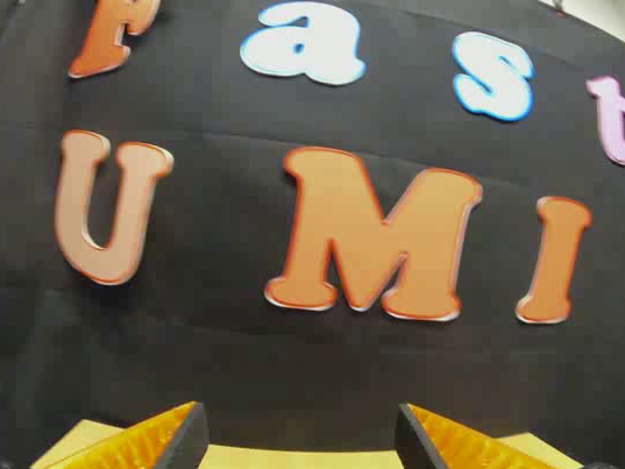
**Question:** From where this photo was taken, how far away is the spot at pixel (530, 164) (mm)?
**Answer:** about 779 mm

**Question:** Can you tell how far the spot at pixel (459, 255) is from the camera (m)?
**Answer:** about 0.772 m

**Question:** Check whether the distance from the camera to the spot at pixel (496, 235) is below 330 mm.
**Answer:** nope

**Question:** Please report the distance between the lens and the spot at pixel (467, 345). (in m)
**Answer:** about 0.791 m

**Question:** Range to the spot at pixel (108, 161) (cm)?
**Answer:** about 72.6 cm

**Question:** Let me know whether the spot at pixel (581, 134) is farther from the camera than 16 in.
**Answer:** yep

